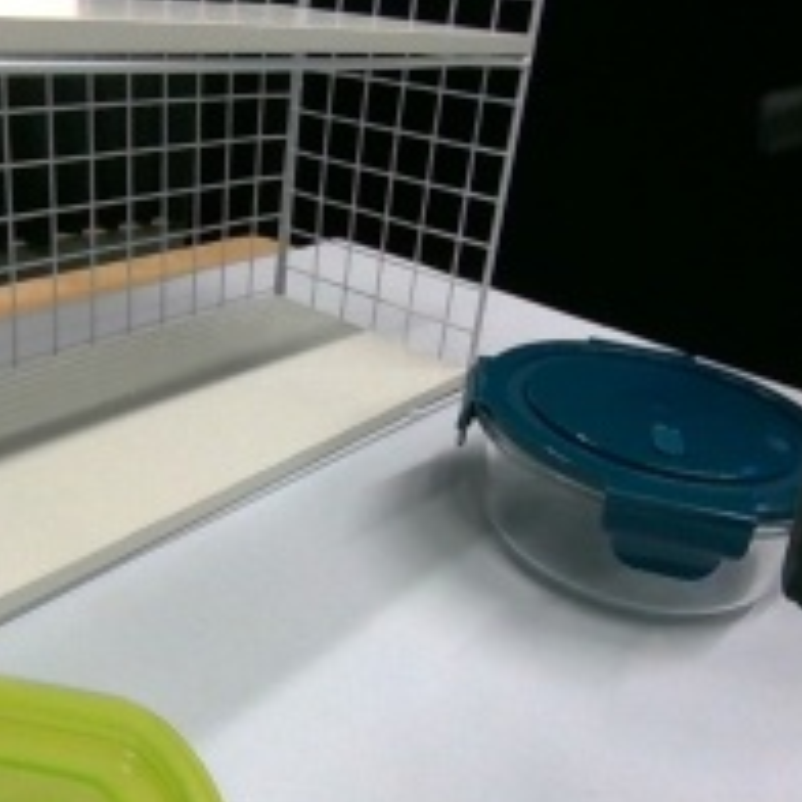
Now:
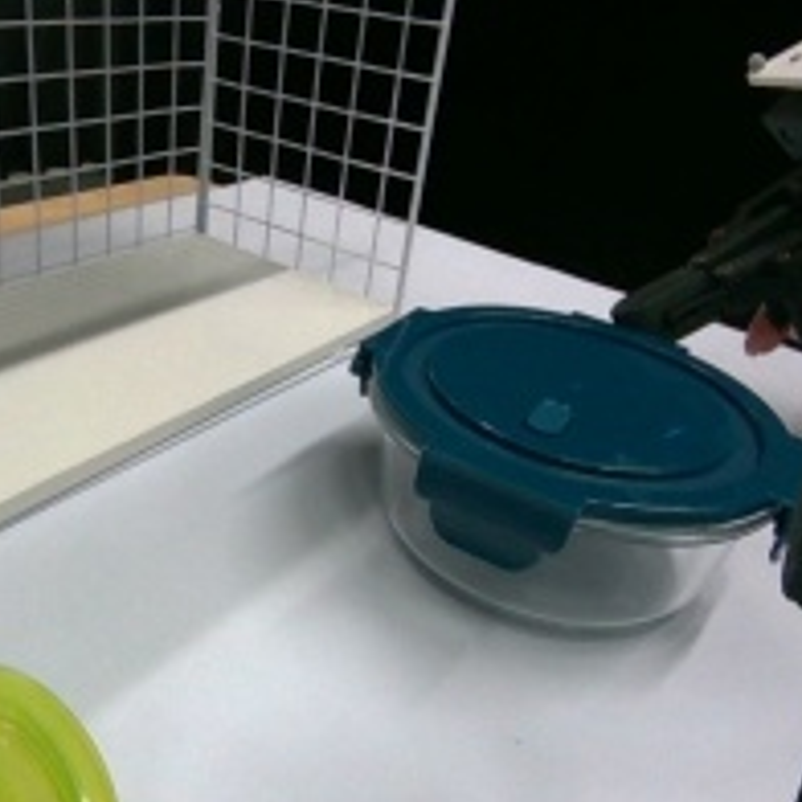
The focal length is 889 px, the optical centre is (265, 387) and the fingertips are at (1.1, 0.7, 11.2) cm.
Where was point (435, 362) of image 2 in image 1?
[537, 394]
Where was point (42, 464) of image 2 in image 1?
[142, 511]
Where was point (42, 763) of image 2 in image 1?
[159, 785]
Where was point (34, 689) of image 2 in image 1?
[149, 718]
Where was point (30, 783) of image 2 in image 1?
out of view
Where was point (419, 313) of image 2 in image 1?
[507, 349]
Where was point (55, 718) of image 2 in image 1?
[171, 745]
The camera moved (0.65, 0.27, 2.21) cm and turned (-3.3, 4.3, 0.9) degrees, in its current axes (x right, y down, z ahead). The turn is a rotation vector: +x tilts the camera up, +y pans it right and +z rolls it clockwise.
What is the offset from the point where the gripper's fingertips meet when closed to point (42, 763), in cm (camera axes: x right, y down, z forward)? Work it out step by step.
Same point in image 1: (159, 785)
Lens distortion: small
With the camera's turn undone = (159, 785) rotated by (3.3, -4.3, -0.9) degrees = (100, 731)
Disparity in x = 100 - 42 = 58 px
Pixels from centre = 100 - 265 = -165 px
Depth = (focal length × move right - pixels from centre × move ahead) / disparity = (889 × 0.65 - (-165) × 2.21) / 58 = (577.85 - (-364.65)) / 58 = 942.5 / 58 = 16.2 cm
Right of the camera = (x - centre x) × depth / focal length = (42 - 265) × 16.2 / 889 = -4.1 cm
Down from the camera = (y - centre y) × depth / focal length = (763 - 387) × 16.2 / 889 = 6.9 cm
From the fingertips = (right, down, depth) - fingertips = (-4.1, 6.9, 16.2) - (1.1, 0.7, 11.2) = (-5.2, 6.2, 5.0) cm
Between the fingers? no
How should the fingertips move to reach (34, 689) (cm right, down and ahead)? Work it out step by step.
Same point in image 1: (149, 718)
Lens distortion: small
With the camera's turn undone = (149, 718) rotated by (3.3, -4.3, -0.9) degrees = (88, 667)
Disparity in x = 88 - 34 = 54 px
Pixels from centre = 88 - 265 = -177 px
Depth = (focal length × move right - pixels from centre × move ahead) / disparity = (889 × 0.65 - (-177) × 2.21) / 54 = (577.85 - (-391.17)) / 54 = 969.02 / 54 = 17.9 cm
Right of the camera = (x - centre x) × depth / focal length = (34 - 265) × 17.9 / 889 = -4.7 cm
Down from the camera = (y - centre y) × depth / focal length = (689 - 387) × 17.9 / 889 = 6.1 cm
From the fingertips = (right, down, depth) - fingertips = (-4.7, 6.1, 17.9) - (1.1, 0.7, 11.2) = (-5.8, 5.4, 6.7) cm
Between the fingers? no
